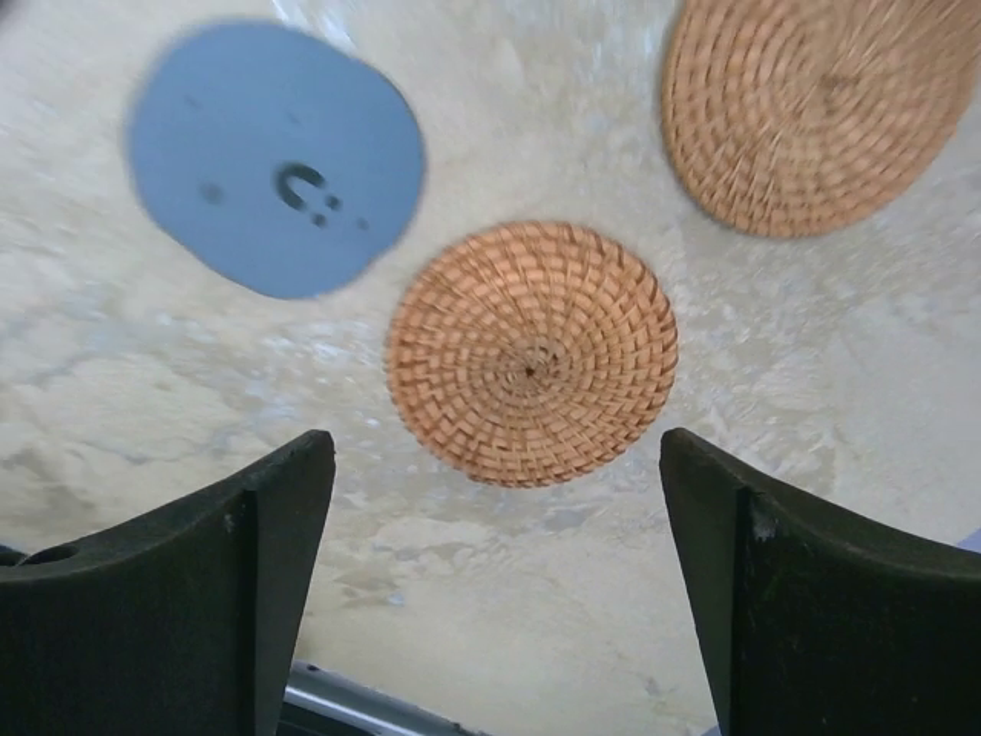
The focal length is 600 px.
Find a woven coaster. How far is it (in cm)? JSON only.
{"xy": [532, 351], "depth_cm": 22.2}
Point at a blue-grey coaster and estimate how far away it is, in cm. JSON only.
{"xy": [278, 157], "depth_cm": 18.7}
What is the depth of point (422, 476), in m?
0.249
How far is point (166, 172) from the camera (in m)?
0.188
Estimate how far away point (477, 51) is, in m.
0.179
